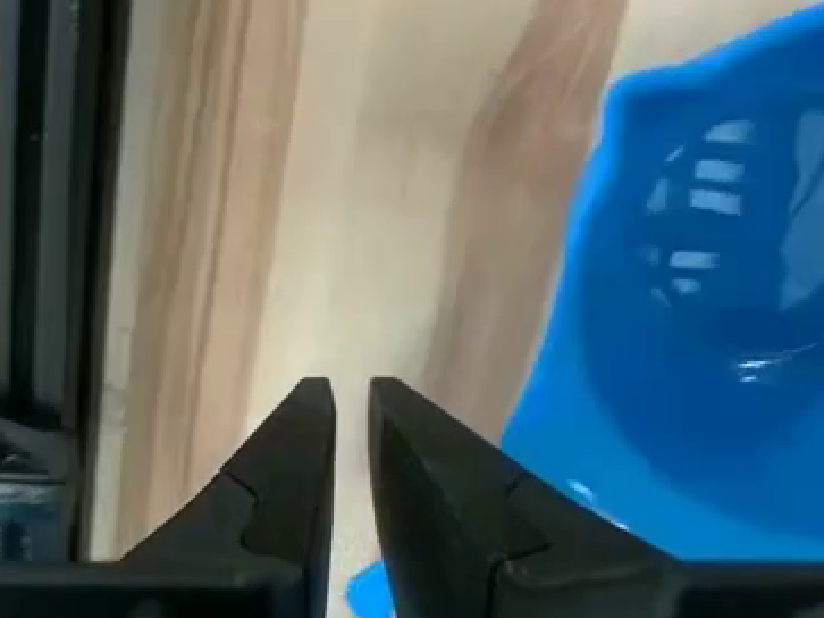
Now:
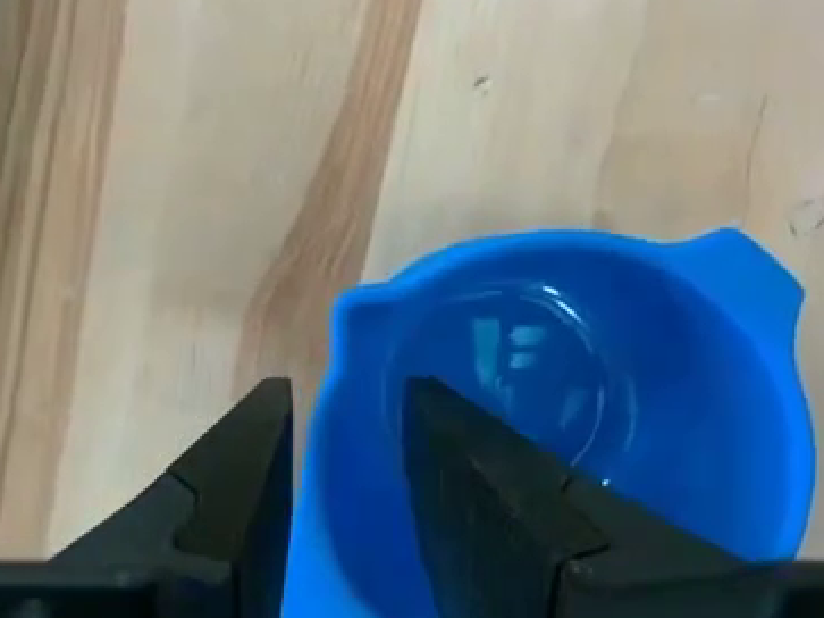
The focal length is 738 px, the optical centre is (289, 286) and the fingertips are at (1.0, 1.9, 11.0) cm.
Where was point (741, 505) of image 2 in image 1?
out of view
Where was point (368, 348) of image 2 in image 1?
[646, 146]
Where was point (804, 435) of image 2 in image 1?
out of view
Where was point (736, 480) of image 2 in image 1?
out of view
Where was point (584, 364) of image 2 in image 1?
out of view
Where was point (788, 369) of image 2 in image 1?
out of view
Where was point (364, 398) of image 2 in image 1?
[629, 218]
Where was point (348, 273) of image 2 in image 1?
[589, 87]
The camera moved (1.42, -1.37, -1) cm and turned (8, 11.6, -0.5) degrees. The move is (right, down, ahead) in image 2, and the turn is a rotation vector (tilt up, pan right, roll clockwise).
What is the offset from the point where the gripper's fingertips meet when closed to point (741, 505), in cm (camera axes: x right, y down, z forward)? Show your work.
Same point in image 1: out of view, so can't triangulate
Depth ≈ 11.7 cm
Right of the camera = (x - centre x) × depth / focal length = (741 - 289) × 11.7 / 738 = 7.2 cm
Down from the camera = (y - centre y) × depth / focal length = (505 - 286) × 11.7 / 738 = 3.5 cm
From the fingertips = (right, down, depth) - fingertips = (7.2, 3.5, 11.7) - (1.0, 1.9, 11.0) = (6.2, 1.6, 0.7) cm
Between the fingers? no
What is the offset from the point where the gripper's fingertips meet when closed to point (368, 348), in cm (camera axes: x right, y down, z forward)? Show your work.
Same point in image 1: (646, 146)
Lens distortion: small
With the camera's turn undone = (646, 146) rotated by (-8, -11.6, 0.5) degrees = (473, 259)
Parallax in x = 473 - 368 = 105 px
Pixels from centre = 473 - 289 = 184 px
Depth = (focal length × move right - pixels from centre × move ahead) / parallax = (738 × 1.42 - 184 × (-1)) / 105 = (1047.96 - (-184)) / 105 = 1231.96 / 105 = 11.7 cm
Right of the camera = (x - centre x) × depth / focal length = (368 - 289) × 11.7 / 738 = 1.3 cm
Down from the camera = (y - centre y) × depth / focal length = (348 - 286) × 11.7 / 738 = 1.0 cm
From the fingertips = (right, down, depth) - fingertips = (1.3, 1.0, 11.7) - (1.0, 1.9, 11.0) = (0.3, -0.9, 0.7) cm
Between the fingers? maybe
